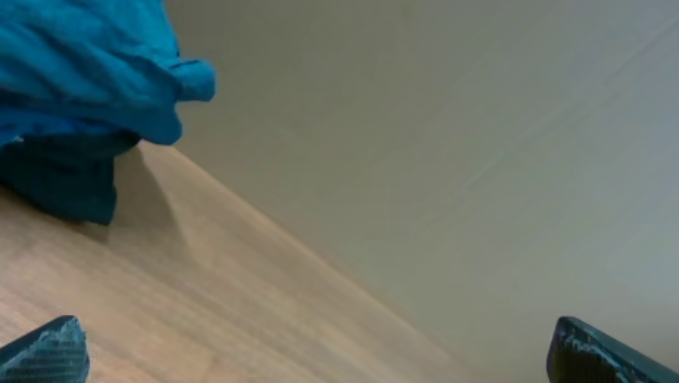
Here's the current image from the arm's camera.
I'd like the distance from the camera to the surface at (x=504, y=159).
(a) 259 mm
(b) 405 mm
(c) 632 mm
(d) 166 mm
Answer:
c
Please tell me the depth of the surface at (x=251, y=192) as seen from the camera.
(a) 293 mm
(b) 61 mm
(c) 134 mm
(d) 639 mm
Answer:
d
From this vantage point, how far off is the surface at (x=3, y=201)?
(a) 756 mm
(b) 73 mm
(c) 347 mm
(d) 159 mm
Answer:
c
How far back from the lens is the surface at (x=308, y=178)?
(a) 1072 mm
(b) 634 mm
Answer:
b
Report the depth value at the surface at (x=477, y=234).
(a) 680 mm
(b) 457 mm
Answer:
a
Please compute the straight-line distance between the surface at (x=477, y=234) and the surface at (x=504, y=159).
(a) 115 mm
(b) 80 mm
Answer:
a
